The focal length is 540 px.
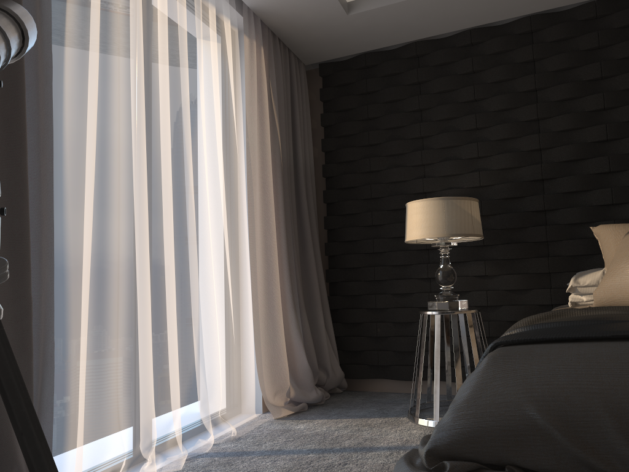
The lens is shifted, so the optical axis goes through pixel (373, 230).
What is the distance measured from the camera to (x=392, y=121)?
3.90 meters

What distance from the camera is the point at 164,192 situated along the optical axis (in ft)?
7.83

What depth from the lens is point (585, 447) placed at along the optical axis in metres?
1.24

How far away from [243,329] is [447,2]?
235 cm

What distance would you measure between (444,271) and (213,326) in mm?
1306

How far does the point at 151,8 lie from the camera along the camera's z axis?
2.41 metres

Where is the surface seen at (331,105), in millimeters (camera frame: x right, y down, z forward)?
(-326, -961, 4151)

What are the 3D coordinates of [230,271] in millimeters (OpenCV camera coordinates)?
(-810, 230, 3054)

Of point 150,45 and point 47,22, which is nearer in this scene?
point 47,22

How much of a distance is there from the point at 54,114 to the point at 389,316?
8.24ft

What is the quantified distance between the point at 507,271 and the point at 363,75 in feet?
5.91

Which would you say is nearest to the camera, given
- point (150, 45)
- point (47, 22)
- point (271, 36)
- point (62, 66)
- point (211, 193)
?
point (47, 22)

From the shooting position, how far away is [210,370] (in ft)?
8.98

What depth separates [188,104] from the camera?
2612 mm

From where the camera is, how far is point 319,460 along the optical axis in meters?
2.41

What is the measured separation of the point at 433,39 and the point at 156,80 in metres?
2.19

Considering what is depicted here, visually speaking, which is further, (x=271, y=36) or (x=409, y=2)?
(x=271, y=36)

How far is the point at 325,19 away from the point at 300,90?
676mm

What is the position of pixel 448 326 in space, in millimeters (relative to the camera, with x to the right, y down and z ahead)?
(460, 587, 3325)

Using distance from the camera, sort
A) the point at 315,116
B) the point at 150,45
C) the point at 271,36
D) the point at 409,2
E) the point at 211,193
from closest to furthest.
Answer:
1. the point at 150,45
2. the point at 211,193
3. the point at 409,2
4. the point at 271,36
5. the point at 315,116

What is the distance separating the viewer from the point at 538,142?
3.48 metres

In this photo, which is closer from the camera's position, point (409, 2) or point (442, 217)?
point (442, 217)

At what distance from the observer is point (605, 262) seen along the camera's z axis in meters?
2.78
